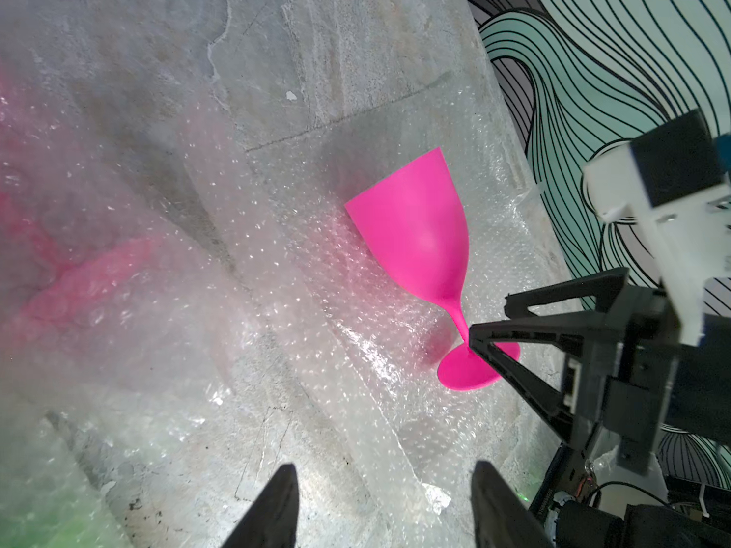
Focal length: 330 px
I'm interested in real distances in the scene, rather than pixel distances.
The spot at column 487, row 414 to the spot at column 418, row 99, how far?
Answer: 31.7 centimetres
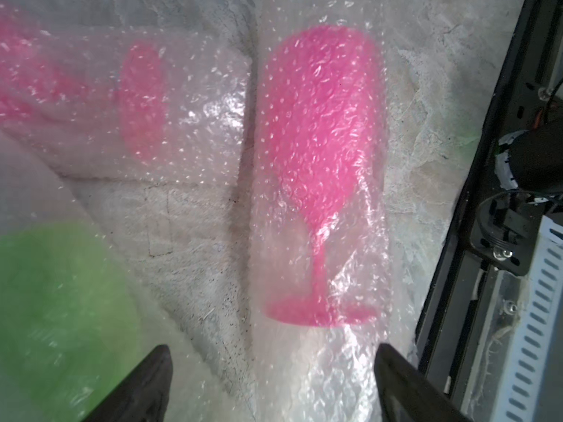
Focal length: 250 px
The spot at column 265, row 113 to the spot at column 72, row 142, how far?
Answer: 13.1 centimetres
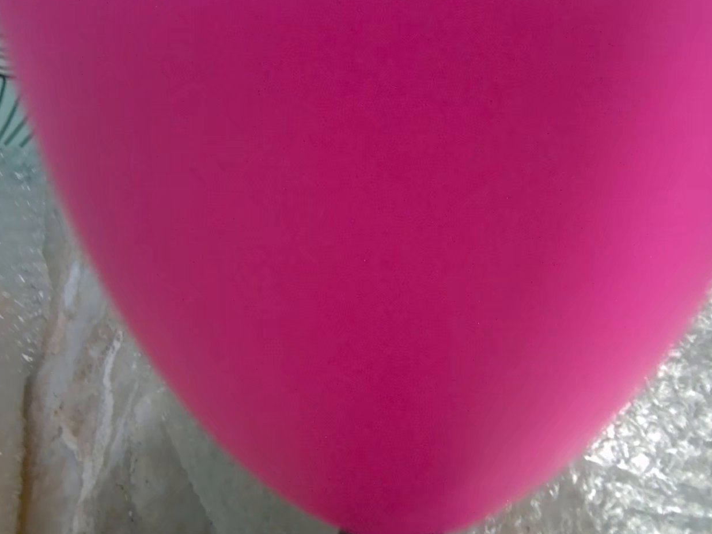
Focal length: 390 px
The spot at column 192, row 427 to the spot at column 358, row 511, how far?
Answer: 16.7 centimetres
